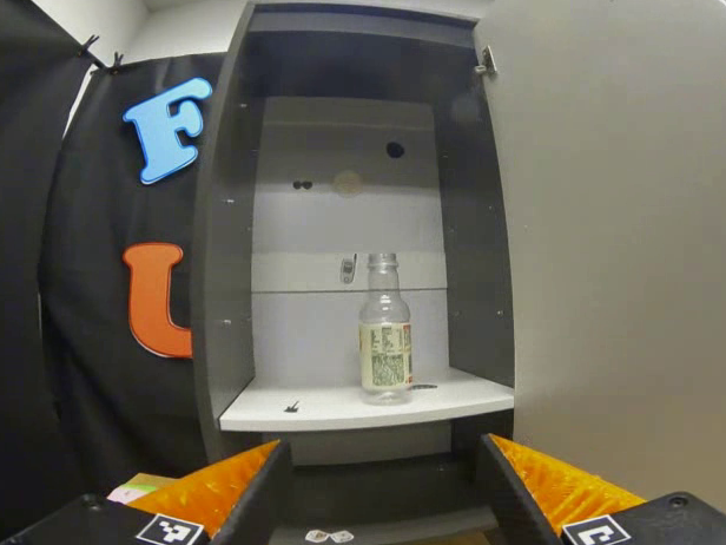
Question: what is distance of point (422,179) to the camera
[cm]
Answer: Somewhere near 71.8 centimeters.

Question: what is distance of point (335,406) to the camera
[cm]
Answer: Somewhere near 43.2 centimeters.

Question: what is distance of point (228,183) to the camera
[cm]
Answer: Somewhere near 45.5 centimeters.

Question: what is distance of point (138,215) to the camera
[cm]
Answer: Somewhere near 83.0 centimeters.

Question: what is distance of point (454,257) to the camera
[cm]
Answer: Somewhere near 64.6 centimeters.

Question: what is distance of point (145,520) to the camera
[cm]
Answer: Somewhere near 6.9 centimeters.

